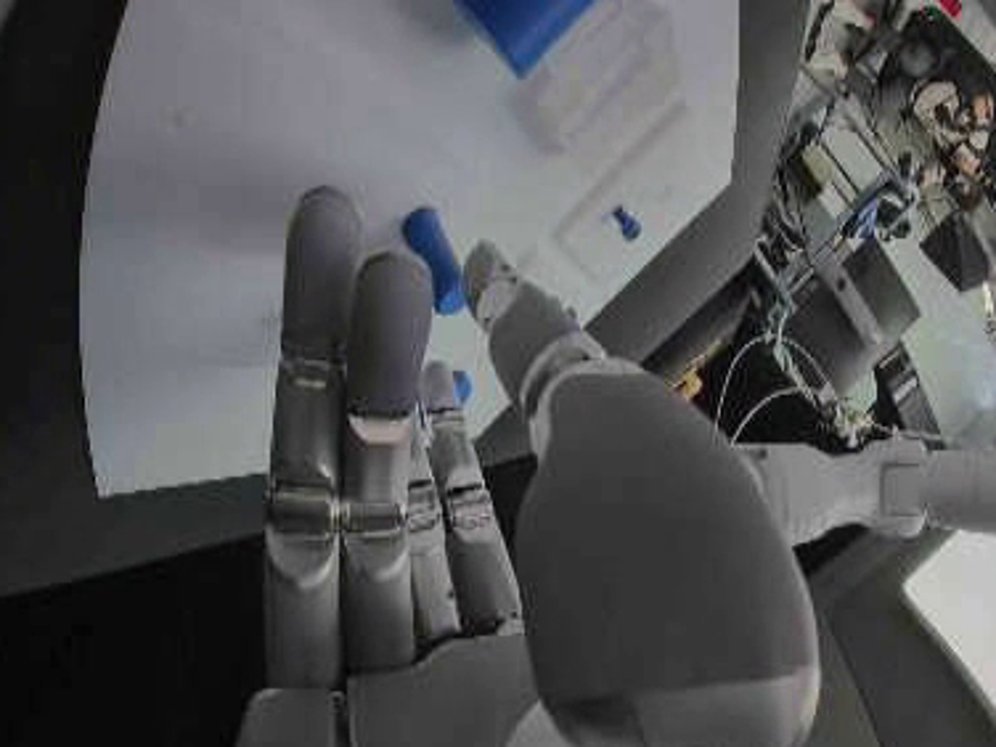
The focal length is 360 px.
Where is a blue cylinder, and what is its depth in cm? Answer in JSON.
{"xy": [425, 231], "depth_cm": 13.4}
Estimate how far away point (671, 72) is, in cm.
15.6
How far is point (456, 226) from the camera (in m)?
0.17
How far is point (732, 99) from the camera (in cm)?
19.8
